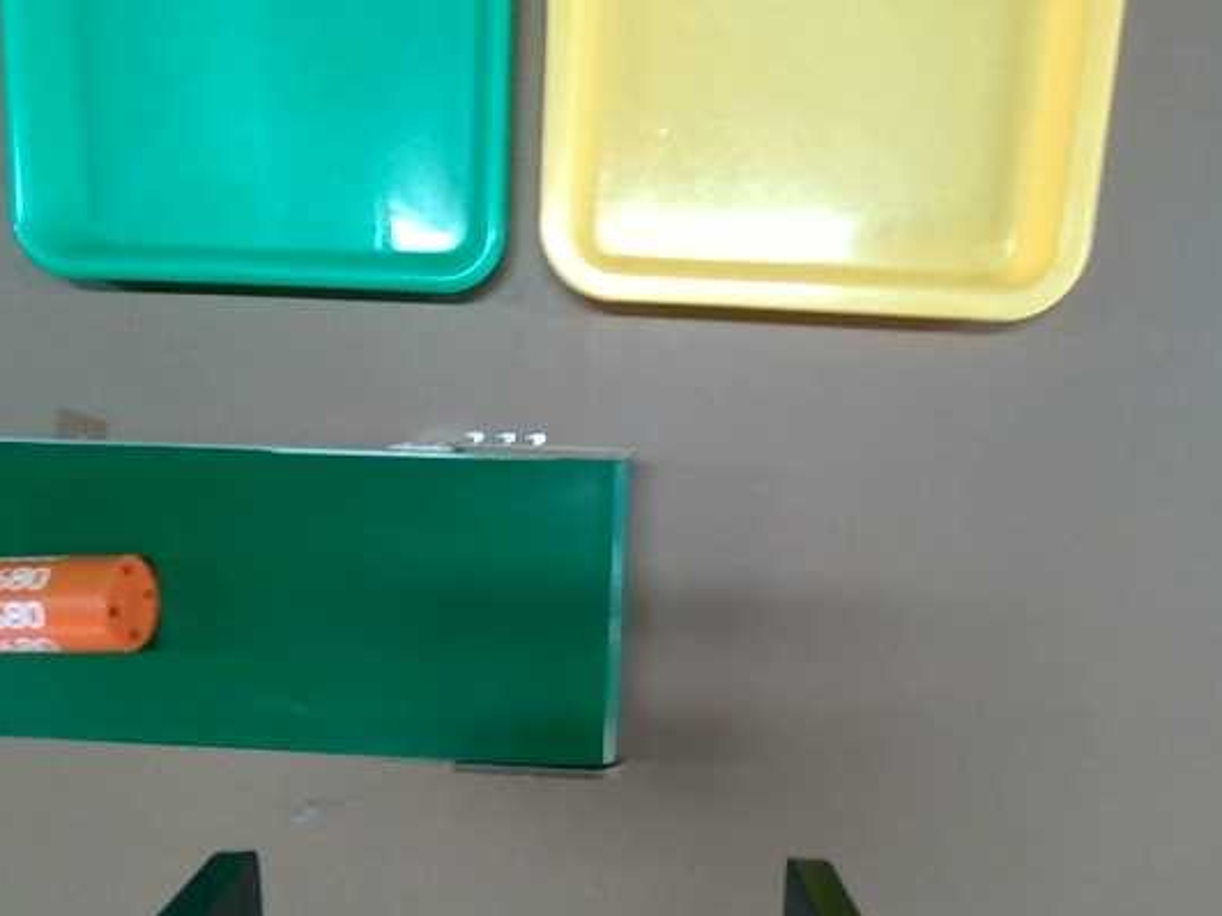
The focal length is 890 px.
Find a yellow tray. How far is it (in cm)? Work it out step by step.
Position in the image: (831, 150)
Opposite edges: (541, 162), (1103, 162)
Span in pixels = 1103 - 541 = 562 px
Real span ≈ 26.9 cm
Depth = focal length * real span / span in pixels = 890 * 26.9 / 562 = 42.6 cm
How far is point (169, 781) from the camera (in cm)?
52.2
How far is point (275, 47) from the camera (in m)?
0.452
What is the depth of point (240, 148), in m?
0.461
